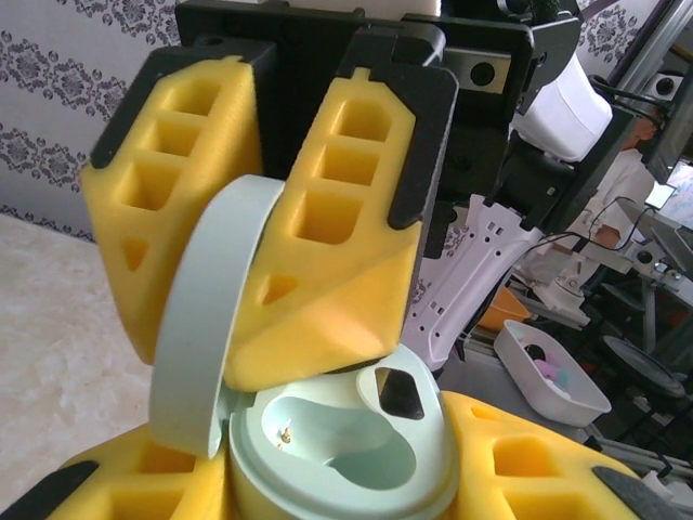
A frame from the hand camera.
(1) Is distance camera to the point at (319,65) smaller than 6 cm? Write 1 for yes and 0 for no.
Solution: 0
